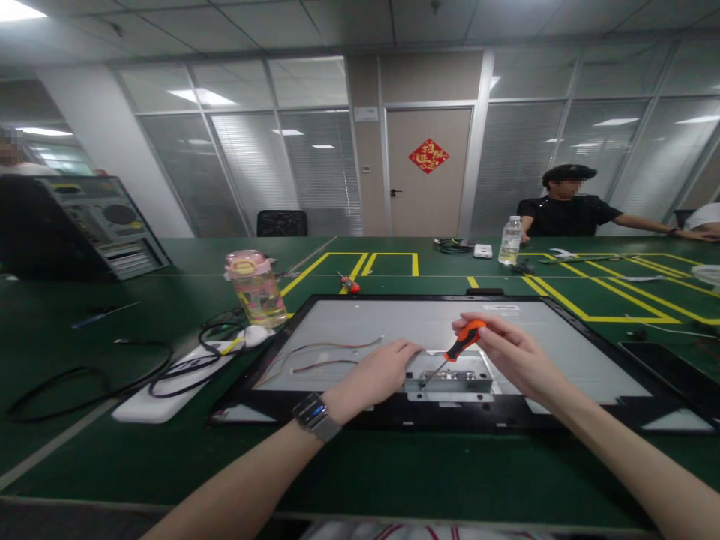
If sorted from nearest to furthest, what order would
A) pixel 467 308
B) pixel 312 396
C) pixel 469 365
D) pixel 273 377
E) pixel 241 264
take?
1. pixel 312 396
2. pixel 469 365
3. pixel 273 377
4. pixel 241 264
5. pixel 467 308

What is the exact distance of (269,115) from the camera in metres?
2.652

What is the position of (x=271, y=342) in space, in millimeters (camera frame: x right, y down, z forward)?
(-163, 183, 489)

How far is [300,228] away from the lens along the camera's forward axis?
2023mm

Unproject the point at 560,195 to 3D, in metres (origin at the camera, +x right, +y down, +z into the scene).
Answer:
(1.315, -0.655, 1.281)

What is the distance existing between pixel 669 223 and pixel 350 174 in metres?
5.084

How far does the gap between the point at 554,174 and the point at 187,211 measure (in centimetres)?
474.2

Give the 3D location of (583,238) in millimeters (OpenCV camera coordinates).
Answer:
(1360, -250, 1183)

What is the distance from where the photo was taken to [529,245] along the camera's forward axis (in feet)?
3.269

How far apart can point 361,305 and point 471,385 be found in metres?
0.320

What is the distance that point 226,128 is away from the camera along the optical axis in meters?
2.941

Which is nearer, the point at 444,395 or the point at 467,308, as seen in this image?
the point at 444,395

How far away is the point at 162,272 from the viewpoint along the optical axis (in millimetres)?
1108

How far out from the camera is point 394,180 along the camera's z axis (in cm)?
289.3

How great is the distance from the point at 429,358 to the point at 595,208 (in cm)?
182.5

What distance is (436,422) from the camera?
283 millimetres

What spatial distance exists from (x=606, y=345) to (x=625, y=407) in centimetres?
15.1

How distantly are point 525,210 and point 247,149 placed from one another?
3.453m

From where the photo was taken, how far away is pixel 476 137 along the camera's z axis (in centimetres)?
231.8

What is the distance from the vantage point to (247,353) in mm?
459

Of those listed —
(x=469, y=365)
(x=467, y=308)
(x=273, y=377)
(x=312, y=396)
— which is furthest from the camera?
(x=467, y=308)
